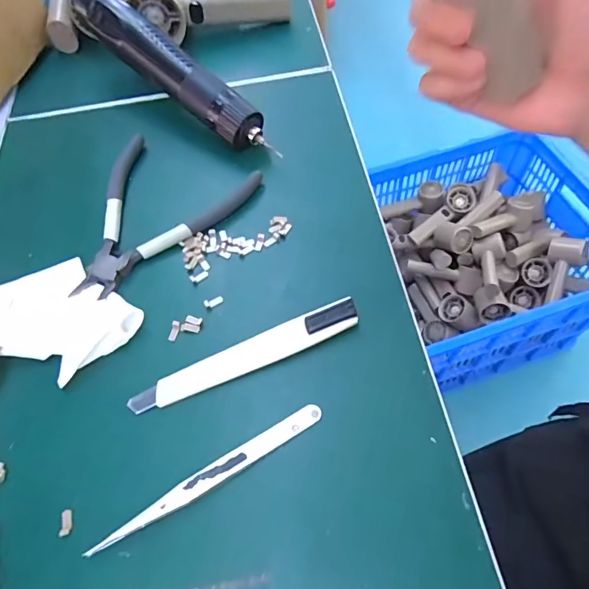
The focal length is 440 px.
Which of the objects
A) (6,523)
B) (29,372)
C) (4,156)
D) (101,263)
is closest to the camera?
(6,523)

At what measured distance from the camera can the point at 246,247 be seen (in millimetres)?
309

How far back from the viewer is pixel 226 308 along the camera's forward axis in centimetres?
28.6

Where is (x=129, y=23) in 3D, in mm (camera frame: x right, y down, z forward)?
(-137, -224, 364)

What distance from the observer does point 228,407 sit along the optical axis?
0.253 metres

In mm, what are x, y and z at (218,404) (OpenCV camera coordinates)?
(-43, 63, 254)

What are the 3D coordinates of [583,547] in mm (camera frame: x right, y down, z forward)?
(184, 161, 284)

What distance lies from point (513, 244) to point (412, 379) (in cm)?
79.9

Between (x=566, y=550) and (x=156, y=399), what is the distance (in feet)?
0.907

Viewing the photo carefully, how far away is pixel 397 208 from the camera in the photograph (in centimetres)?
96.9

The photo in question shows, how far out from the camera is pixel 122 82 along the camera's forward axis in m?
0.412

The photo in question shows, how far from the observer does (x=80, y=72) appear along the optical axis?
1.418 ft

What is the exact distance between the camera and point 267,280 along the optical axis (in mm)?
294

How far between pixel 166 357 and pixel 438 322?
726 millimetres

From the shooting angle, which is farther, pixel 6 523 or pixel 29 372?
pixel 29 372

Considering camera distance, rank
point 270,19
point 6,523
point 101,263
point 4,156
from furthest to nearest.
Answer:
point 270,19, point 4,156, point 101,263, point 6,523

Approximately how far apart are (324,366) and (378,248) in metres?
0.090

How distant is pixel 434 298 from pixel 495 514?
2.078 feet

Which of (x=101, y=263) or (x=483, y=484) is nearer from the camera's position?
(x=101, y=263)

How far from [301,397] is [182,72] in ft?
0.886

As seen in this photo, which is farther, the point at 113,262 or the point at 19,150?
the point at 19,150

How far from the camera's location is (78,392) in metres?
0.260

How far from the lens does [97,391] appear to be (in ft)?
0.854
